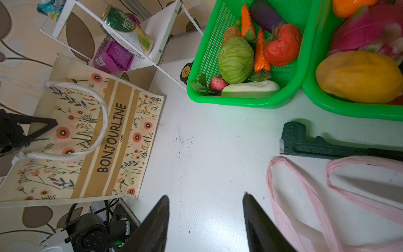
How far to the side of the end effector does the mango at pixel (357, 76) lie?
Roughly 17.8 cm to the right.
To grab the dark green pipe wrench at pixel (316, 149), do I steer left or right?
That's right.
How far to go forward till I'm level with the mango at pixel (357, 76)?
About 10.6 cm along the axis.
Tell me the distance from the camera to the dark green pipe wrench at pixel (316, 149).
It's about 24.4 cm away.
Figure out if the end effector must move up or down in its own image frame to point at the mango at pixel (357, 76).
The answer is up.
